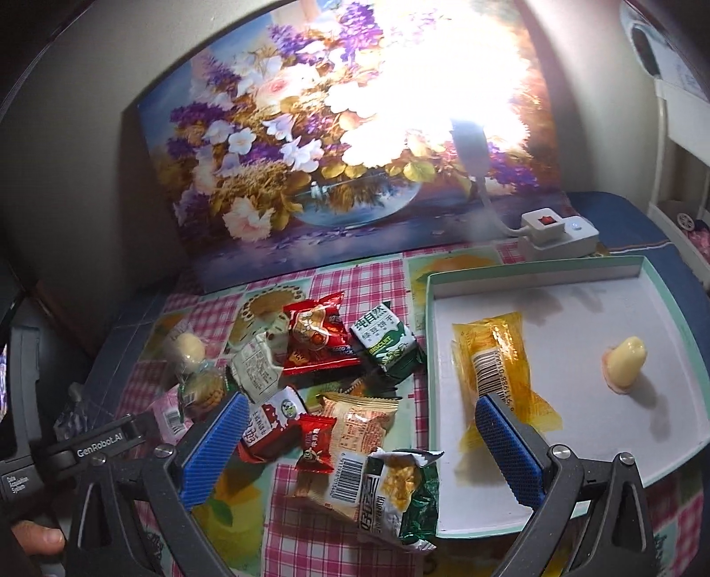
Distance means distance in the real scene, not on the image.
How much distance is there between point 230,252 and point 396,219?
0.259 m

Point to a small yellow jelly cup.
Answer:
[625,366]

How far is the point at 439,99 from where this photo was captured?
23.4 cm

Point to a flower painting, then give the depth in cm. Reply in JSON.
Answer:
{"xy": [310, 164], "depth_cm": 30.4}

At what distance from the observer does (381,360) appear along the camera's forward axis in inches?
8.87

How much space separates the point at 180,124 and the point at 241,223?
203 mm

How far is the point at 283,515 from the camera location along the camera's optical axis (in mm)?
176

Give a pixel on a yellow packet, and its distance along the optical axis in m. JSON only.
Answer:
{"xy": [493, 354], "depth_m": 0.171}

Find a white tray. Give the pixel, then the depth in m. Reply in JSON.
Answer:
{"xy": [528, 283], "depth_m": 0.249}

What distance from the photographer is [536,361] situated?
200 mm

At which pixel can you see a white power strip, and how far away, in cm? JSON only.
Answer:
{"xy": [559, 233], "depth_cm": 24.0}

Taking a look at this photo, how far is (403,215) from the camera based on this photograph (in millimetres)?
325

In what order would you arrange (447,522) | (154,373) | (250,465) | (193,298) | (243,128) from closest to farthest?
1. (447,522)
2. (250,465)
3. (243,128)
4. (154,373)
5. (193,298)

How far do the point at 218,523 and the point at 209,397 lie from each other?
138 millimetres

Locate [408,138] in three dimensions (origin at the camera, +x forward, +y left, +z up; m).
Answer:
(0.269, -0.057, 0.204)

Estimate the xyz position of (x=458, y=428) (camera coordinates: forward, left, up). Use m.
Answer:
(0.188, -0.077, -0.091)

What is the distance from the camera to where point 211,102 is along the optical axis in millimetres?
254

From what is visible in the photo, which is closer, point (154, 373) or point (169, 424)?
point (169, 424)

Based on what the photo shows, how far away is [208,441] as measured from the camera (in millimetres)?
70

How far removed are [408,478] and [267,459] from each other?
14.0 cm

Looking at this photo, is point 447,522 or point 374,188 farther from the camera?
point 374,188

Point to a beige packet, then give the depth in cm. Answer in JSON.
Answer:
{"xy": [360, 425], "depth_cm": 18.7}

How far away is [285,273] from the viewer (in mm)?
399
